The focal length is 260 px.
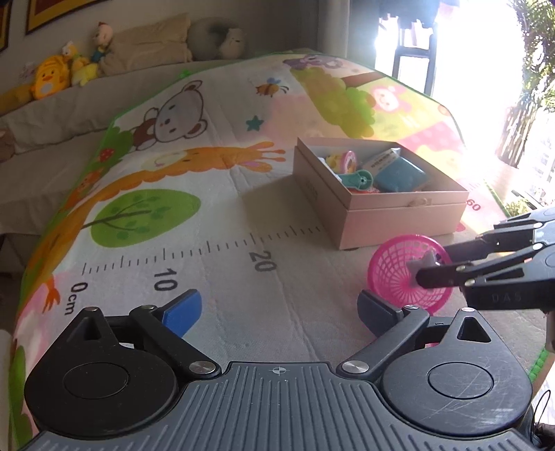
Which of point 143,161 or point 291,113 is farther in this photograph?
point 291,113

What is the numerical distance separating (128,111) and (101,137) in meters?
0.28

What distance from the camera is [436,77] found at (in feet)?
6.91

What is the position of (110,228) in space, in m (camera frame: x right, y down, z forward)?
(-0.223, -0.001, 0.295)

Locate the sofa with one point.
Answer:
(41, 156)

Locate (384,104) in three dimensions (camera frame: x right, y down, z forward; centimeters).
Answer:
(27.3, -31.6, 56.6)

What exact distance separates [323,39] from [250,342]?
3.409 ft

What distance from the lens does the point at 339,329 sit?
0.664 ft

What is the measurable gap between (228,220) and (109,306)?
17.6 cm

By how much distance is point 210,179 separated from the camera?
1.347 feet

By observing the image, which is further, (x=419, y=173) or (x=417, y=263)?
(x=419, y=173)

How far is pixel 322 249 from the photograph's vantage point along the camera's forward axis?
28.5 cm

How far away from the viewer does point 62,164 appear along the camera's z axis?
0.66m

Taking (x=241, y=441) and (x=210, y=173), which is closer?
(x=241, y=441)

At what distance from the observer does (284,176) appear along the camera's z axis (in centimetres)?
43.1

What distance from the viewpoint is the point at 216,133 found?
62.5cm

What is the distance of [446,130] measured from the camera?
515mm

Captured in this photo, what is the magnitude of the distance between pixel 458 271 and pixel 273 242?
0.635 ft
